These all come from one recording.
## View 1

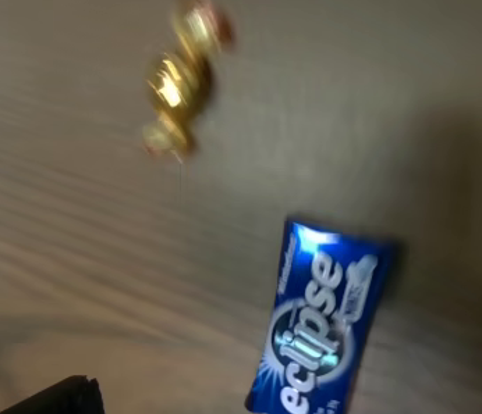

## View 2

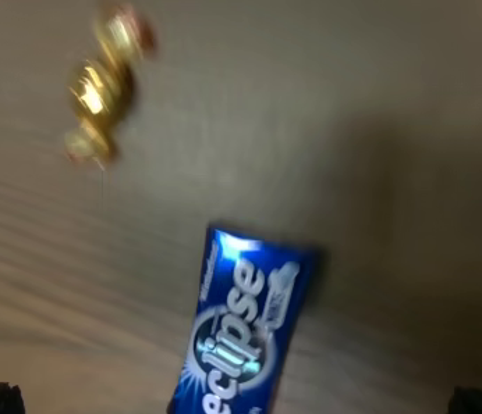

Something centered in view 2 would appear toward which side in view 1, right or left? right
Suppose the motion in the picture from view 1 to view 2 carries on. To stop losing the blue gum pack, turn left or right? left
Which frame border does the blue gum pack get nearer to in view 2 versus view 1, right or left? left
